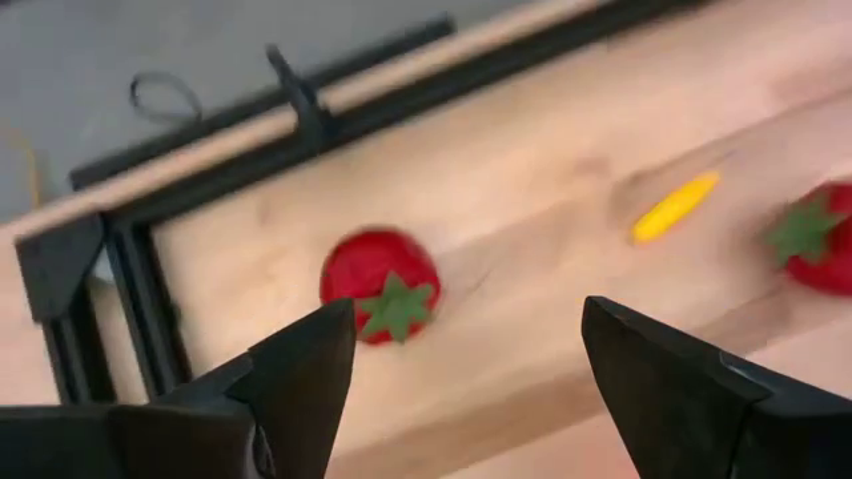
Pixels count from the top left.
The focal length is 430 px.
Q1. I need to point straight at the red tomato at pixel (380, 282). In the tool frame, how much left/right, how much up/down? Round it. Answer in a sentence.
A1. Go 0.04 m to the left and 0.04 m down.

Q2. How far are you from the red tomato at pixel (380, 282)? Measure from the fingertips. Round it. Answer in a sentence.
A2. It's 0.12 m.

